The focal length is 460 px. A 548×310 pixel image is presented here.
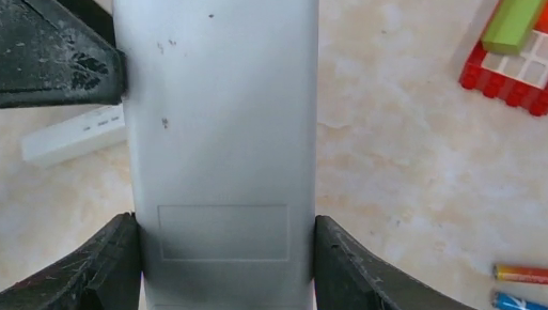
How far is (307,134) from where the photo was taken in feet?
0.40

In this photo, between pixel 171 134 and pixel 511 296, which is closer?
pixel 171 134

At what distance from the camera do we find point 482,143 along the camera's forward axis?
1.126 feet

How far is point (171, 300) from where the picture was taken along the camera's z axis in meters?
0.14

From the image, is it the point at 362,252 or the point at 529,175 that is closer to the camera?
the point at 362,252

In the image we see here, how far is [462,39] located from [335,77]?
0.10m

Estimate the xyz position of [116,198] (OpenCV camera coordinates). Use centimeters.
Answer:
(-13.6, 3.7, 38.8)

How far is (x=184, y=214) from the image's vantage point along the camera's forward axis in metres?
0.13

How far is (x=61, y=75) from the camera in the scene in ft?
0.35

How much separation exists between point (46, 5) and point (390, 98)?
299mm

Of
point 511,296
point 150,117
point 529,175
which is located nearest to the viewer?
point 150,117

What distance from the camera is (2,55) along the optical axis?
4.04 inches

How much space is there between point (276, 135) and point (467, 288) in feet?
0.83

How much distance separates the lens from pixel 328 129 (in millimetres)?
369

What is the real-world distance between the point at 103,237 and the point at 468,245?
0.28 m

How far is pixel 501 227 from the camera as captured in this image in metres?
0.33

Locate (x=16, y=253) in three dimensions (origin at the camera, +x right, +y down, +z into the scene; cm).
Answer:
(-22.9, 8.8, 39.2)

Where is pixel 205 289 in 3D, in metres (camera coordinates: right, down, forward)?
(-0.020, 0.040, 0.135)

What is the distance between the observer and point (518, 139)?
0.34m

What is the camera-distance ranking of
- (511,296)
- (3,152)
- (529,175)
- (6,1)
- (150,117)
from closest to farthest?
(6,1) → (150,117) → (511,296) → (529,175) → (3,152)

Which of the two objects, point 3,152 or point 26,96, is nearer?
point 26,96

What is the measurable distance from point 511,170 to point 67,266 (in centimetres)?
31.7

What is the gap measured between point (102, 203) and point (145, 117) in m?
0.30
